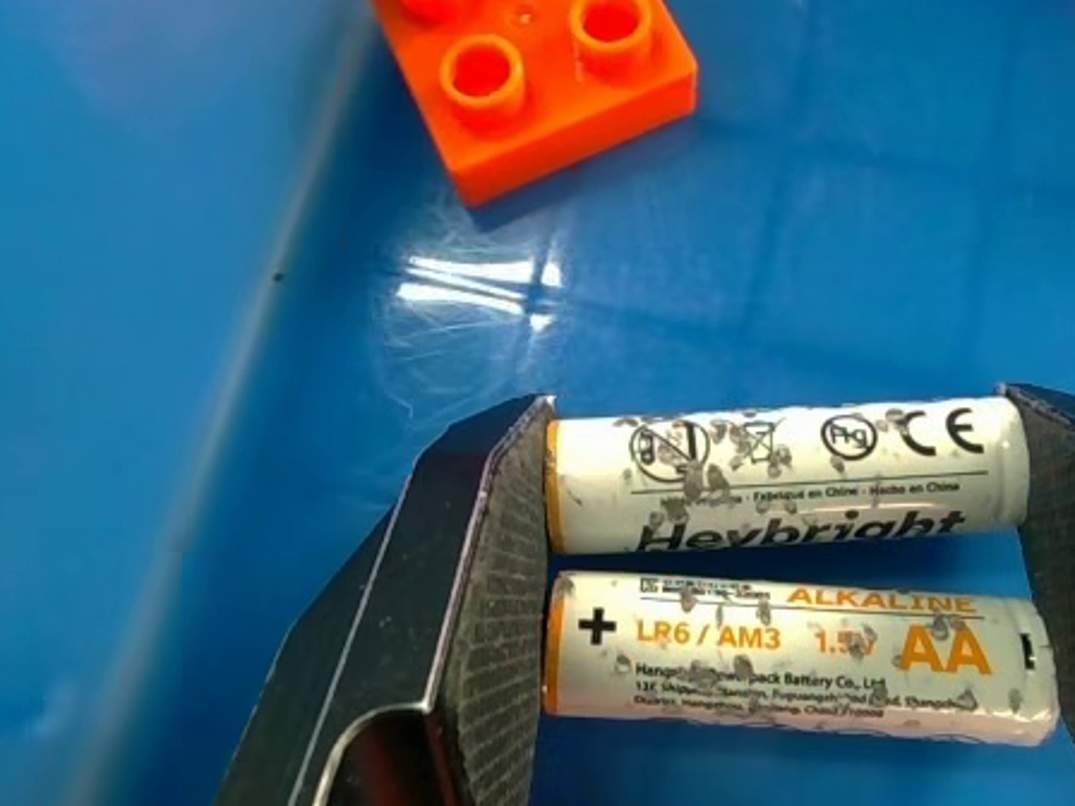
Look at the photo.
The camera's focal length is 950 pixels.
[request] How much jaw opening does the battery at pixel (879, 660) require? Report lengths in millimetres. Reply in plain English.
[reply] To fit around the battery at pixel (879, 660), the fingers should spread 14 mm.
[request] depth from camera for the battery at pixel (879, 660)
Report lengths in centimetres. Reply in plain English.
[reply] Measured from the camera, the battery at pixel (879, 660) is 9.1 cm away.
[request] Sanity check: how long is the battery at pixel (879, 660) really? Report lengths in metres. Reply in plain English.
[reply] The actual length of the battery at pixel (879, 660) is close to 0.049 m.
